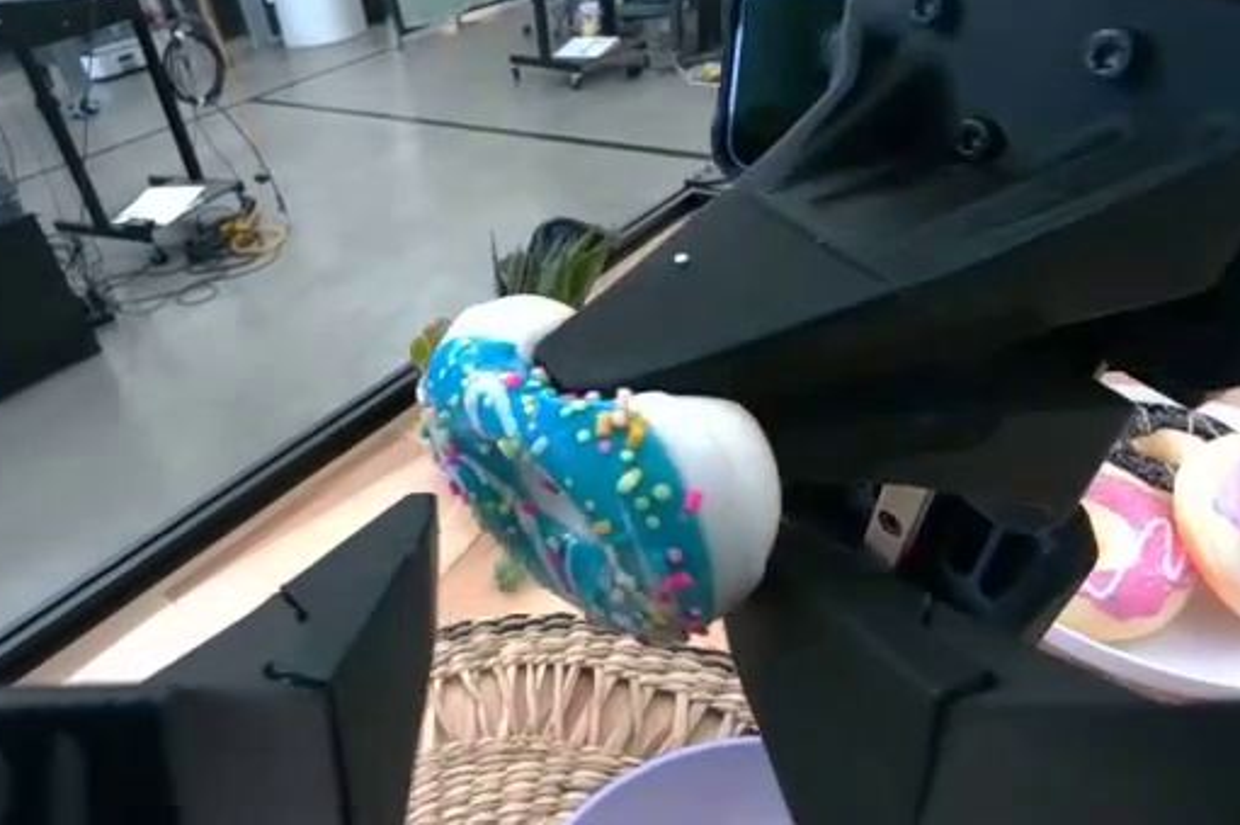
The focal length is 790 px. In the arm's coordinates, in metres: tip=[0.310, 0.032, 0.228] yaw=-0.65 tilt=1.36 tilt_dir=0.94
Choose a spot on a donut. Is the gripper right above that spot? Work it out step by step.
Donut: pixel (617, 486)
Spot straight below the gripper: (586, 532)
Error right in the picture ≈ 0.003 m
Error up in the picture ≈ -0.018 m (measured in the arm's xy plane; from this camera angle, the point appears above the landing spot)
Picture right, in the arm's axes = (cos(yaw), sin(yaw)) = (cos(-0.65), sin(-0.65)) = (0.796, -0.605)
Picture up, in the arm's axes = (-sin(yaw), cos(yaw)) = (0.605, 0.796)
Move = error right × picture right + error up × picture up = 0.003 × (0.796, -0.605) + (-0.018) × (0.605, 0.796) = (-0.009, -0.016) m
New position = tip + move = (0.310, 0.032) + (-0.009, -0.016) = (0.301, 0.016) m
Length of the move = √((-0.009)² + (-0.016)²) = 0.018 m
Lined up (within 0.02 m)? 0.018 < 0.02, so yes
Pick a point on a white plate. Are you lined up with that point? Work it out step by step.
White plate: pixel (1212, 658)
Spot straight below the gripper: (586, 532)
Error right in the picture ≈ 0.252 m
Error up in the picture ≈ 0.123 m (measured in the arm's xy plane; from this camera angle, the point appears below the landing spot)
Picture right, in the arm's axes = (cos(yaw), sin(yaw)) = (cos(-0.65), sin(-0.65)) = (0.796, -0.605)
Picture up, in the arm's axes = (-sin(yaw), cos(yaw)) = (0.605, 0.796)
Move = error right × picture right + error up × picture up = 0.252 × (0.796, -0.605) + 0.123 × (0.605, 0.796) = (0.275, -0.055) m
New position = tip + move = (0.310, 0.032) + (0.275, -0.055) = (0.585, -0.023) m
Length of the move = √(0.275² + (-0.055)²) = 0.280 m
Lined up (within 0.02 m)? 0.280 ≥ 0.02, so no
